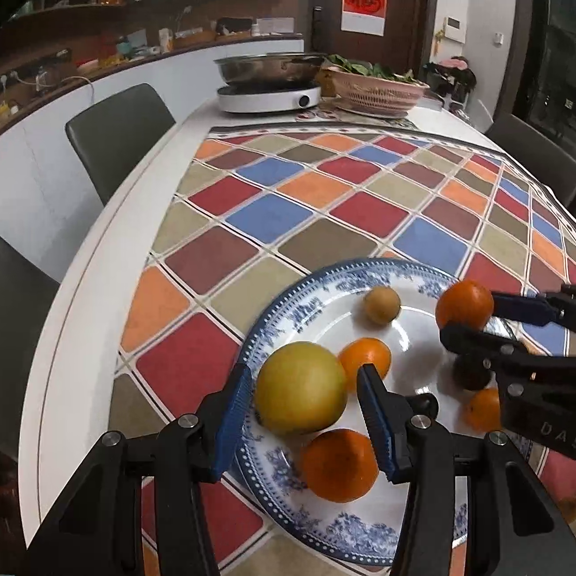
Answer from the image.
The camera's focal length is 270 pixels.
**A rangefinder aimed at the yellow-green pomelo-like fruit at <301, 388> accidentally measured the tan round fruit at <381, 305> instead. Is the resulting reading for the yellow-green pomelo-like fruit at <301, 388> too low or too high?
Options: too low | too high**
too high

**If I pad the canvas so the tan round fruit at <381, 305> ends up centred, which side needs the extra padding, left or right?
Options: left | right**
right

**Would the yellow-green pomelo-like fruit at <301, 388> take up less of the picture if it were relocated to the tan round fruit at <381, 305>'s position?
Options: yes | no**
yes

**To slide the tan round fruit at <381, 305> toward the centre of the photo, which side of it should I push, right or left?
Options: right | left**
right

